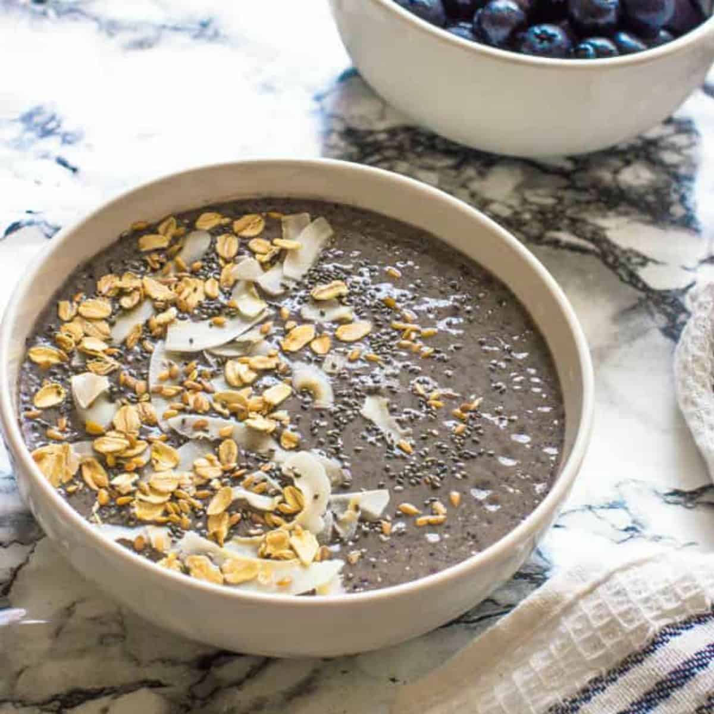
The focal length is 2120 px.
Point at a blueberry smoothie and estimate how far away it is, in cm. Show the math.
Position in the image: (293, 397)
Endpoints: (22, 372), (563, 423)
Size in the image = sqrt((563 - 22)**2 + (423 - 372)**2) = 543 px
Physical size ~ 13.7 cm
Depth = focal length * physical size / size in the image = 2120 * 13.7 / 543 = 53.5 cm
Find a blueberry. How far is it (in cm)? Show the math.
Position in the image: (545, 41)
Endpoints: (521, 39), (572, 44)
Size in the image = sqrt((572 - 521)**2 + (44 - 39)**2) = 51 px
Physical size ~ 1.5 cm
Depth = focal length * physical size / size in the image = 2120 * 1.5 / 51 = 62.4 cm
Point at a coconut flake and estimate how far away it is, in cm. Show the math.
Position in the image: (267, 568)
Endpoints: (175, 547), (331, 582)
Size in the image = sqrt((331 - 175)**2 + (582 - 547)**2) = 160 px
Physical size ~ 3.8 cm
Depth = focal length * physical size / size in the image = 2120 * 3.8 / 160 = 50.4 cm
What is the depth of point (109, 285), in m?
0.56
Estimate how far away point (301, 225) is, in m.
0.58
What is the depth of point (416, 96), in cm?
63.2
